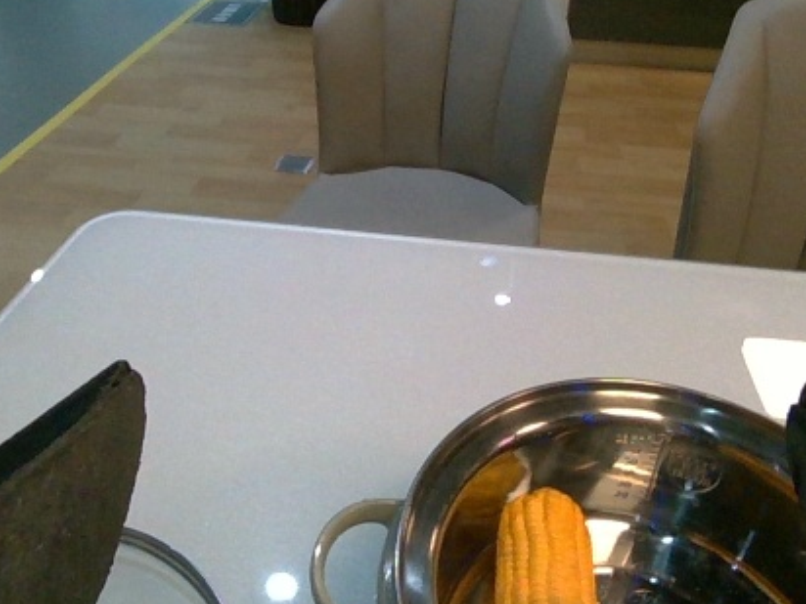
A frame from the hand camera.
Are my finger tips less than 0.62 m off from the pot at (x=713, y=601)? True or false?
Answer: True
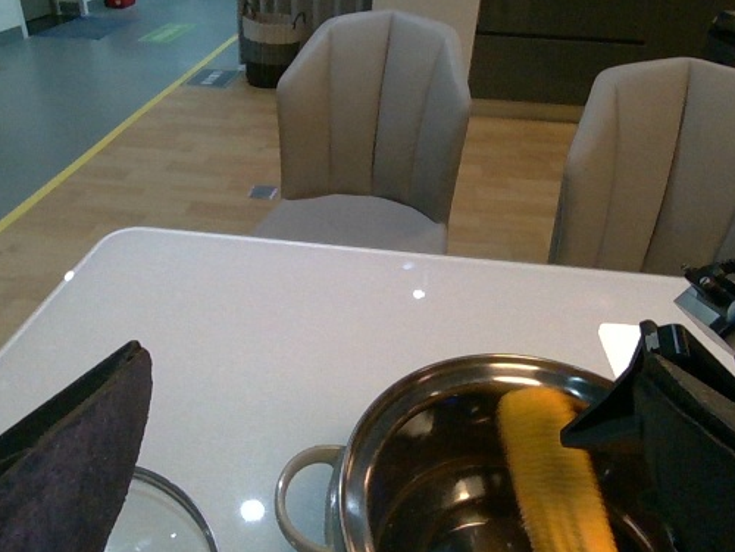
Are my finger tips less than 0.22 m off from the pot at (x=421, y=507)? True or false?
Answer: False
